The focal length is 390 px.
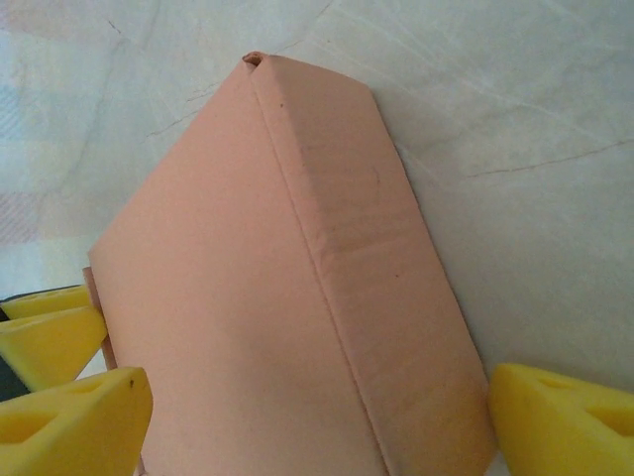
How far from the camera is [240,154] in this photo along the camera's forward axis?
93 mm

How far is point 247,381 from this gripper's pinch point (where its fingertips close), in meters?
0.02

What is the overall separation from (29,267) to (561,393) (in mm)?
524

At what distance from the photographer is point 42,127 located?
0.34m

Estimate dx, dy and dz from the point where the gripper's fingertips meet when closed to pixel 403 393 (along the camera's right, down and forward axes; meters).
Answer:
(0.017, -0.003, -0.013)

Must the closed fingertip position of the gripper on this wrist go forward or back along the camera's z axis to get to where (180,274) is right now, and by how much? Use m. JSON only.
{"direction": "forward", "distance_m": 0.030}

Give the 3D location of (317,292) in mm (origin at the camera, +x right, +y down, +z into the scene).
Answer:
(1, 11, 80)

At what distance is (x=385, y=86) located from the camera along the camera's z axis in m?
0.11

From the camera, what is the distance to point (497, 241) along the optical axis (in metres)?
0.10

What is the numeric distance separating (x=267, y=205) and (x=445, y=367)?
56 millimetres

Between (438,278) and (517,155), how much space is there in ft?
0.12

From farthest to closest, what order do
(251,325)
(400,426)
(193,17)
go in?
1. (193,17)
2. (251,325)
3. (400,426)

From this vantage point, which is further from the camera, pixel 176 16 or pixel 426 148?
pixel 176 16

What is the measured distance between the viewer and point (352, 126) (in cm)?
9.7

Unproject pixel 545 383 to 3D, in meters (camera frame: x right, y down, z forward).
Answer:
(0.048, 0.029, 0.079)

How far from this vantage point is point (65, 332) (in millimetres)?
164

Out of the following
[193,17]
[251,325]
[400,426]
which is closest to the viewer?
[400,426]

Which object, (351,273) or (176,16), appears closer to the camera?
(351,273)

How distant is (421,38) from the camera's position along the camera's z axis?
0.10 meters

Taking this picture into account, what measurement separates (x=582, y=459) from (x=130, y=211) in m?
0.15

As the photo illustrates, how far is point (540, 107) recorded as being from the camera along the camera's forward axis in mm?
86

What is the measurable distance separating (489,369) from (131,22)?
0.23 m

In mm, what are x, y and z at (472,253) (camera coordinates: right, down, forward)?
(41, 4, 100)

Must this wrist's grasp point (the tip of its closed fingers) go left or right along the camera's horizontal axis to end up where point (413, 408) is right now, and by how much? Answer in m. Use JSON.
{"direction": "right", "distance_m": 0.019}

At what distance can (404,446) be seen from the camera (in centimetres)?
7.6

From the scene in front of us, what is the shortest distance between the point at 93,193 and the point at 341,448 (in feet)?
0.87
